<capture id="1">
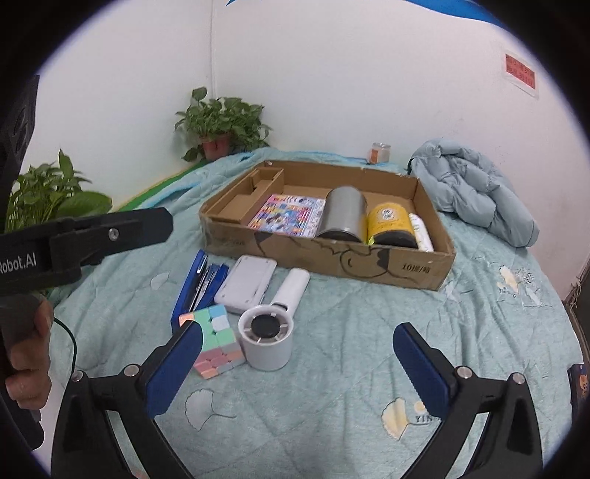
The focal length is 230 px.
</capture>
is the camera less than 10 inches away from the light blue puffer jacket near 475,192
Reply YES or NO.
NO

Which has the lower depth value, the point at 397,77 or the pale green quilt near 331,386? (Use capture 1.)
pale green quilt near 331,386

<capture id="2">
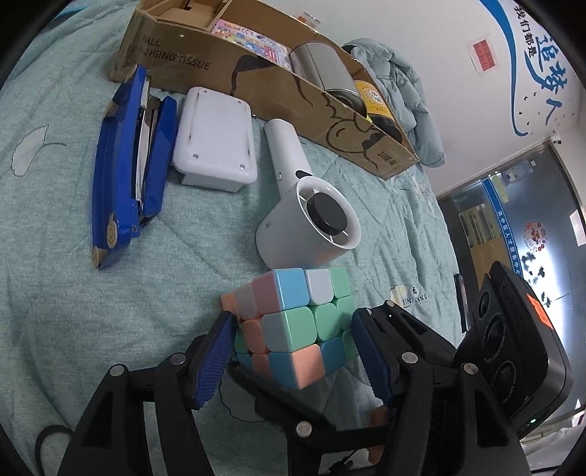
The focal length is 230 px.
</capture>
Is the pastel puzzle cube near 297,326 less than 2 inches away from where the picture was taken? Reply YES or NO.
NO

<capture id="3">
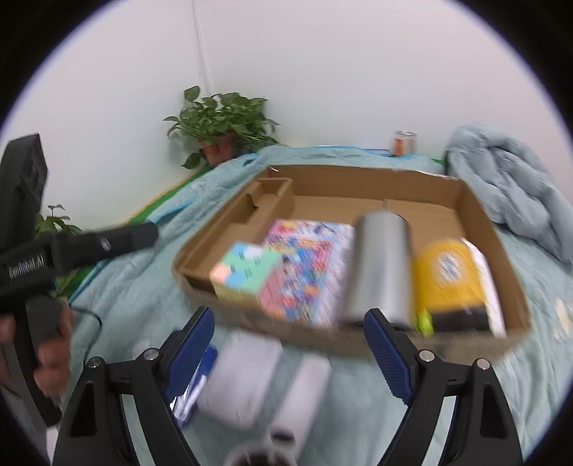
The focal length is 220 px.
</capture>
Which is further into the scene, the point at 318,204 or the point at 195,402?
point at 318,204

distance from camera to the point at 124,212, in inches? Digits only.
26.2

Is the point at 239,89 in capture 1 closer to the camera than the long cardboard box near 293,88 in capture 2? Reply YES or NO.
NO

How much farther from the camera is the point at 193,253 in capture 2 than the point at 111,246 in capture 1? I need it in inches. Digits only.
2.2

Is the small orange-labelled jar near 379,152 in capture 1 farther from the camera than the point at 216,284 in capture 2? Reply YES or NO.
YES

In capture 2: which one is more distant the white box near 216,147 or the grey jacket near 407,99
grey jacket

